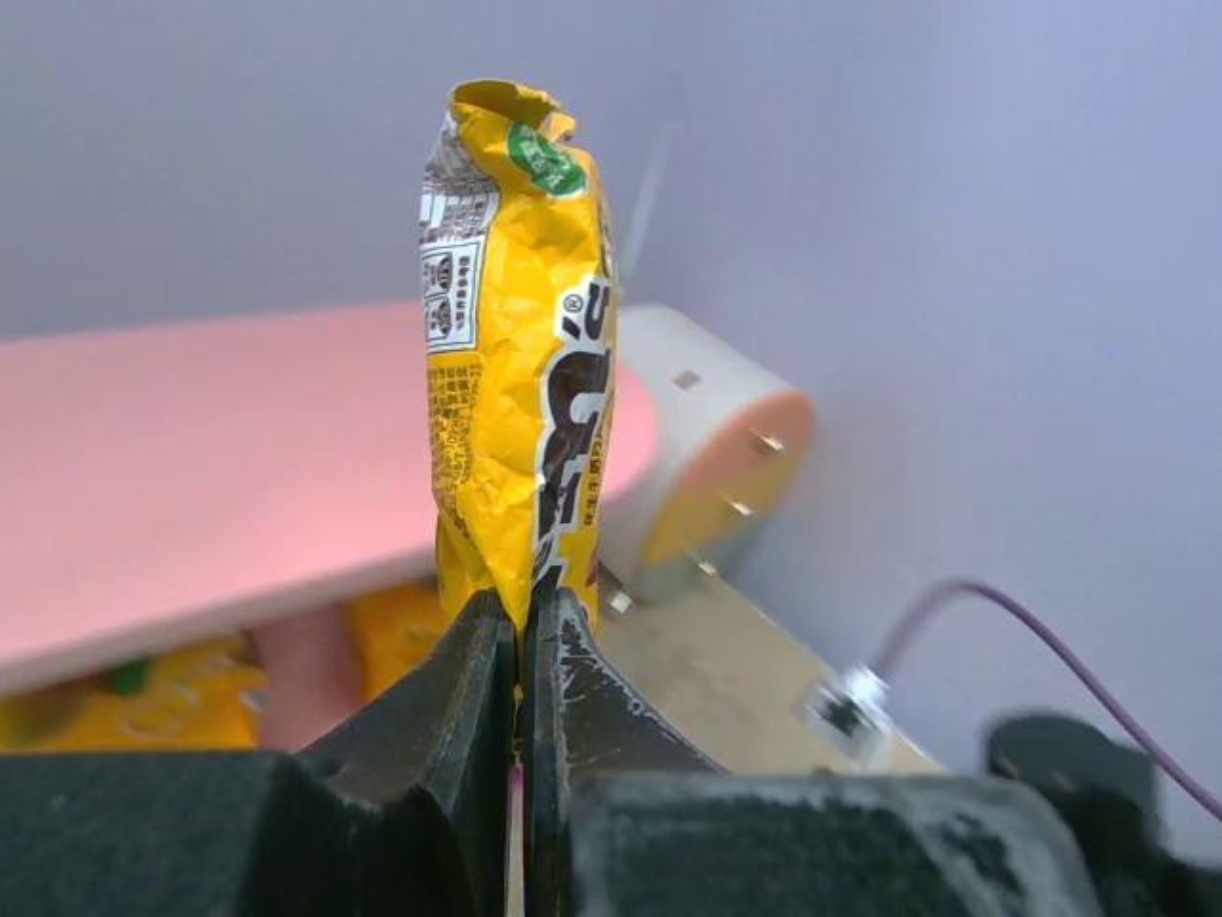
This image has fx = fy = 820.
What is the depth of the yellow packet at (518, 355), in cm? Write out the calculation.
True span ~ 3.0 cm
Edge pixels: (428, 355), (613, 355)
Apparent span = 613 - 428 = 185 px
Depth = focal length * true span / apparent span = 820 * 3.0 / 185 = 13.3 cm
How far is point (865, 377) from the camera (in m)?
0.746
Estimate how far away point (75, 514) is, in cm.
29.7
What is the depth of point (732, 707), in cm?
75.4
